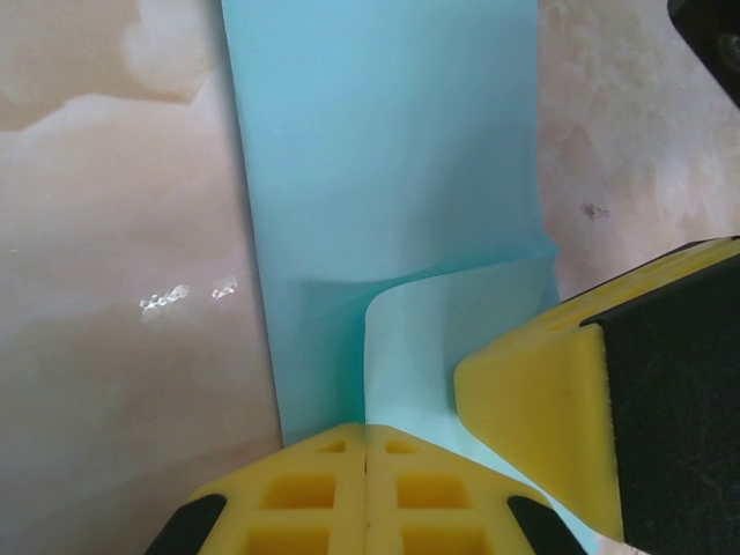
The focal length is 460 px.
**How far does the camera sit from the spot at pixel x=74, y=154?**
2.8 inches

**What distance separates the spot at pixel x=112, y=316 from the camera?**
2.8 inches

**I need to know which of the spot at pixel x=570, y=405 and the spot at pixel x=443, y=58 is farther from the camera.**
The spot at pixel x=443, y=58

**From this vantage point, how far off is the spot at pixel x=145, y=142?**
3.0 inches

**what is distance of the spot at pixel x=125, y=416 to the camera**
2.8 inches

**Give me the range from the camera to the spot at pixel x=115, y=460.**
2.8 inches

